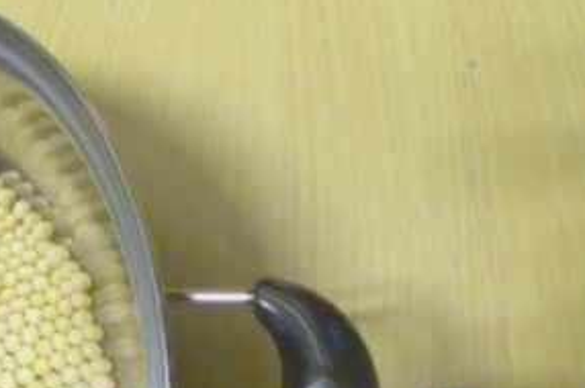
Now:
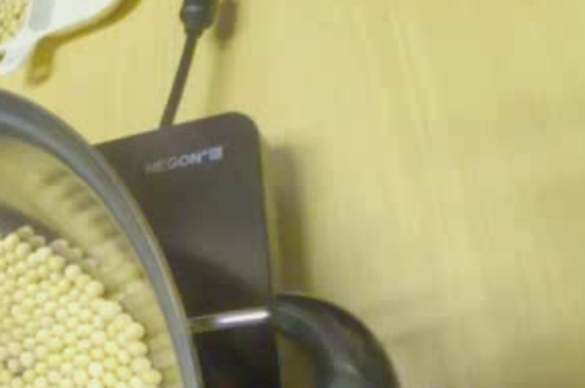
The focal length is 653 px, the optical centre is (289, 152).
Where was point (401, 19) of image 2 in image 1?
out of view
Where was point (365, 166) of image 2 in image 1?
out of view
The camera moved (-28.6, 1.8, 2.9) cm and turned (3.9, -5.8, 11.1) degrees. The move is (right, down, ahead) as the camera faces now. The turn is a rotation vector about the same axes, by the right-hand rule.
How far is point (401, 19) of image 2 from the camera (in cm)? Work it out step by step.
Match in image 1: out of view, so can't triangulate
Estimated depth ≈ 31.8 cm
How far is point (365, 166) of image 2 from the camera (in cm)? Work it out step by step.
Match in image 1: out of view, so can't triangulate
Estimated depth ≈ 28.2 cm
